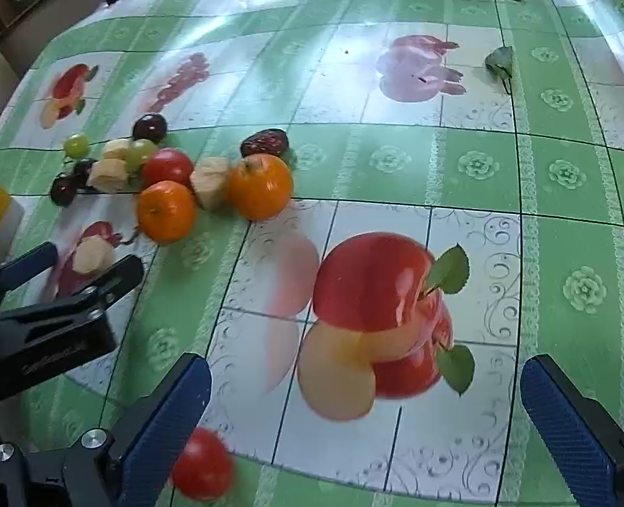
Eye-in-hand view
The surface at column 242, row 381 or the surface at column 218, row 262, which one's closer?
the surface at column 242, row 381
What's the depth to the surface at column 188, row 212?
0.205 m
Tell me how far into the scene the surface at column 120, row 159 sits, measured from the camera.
0.261 m
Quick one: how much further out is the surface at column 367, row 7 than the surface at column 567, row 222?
0.144 m
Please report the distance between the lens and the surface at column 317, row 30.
0.299 m
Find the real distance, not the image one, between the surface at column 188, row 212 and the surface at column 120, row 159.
0.110 m
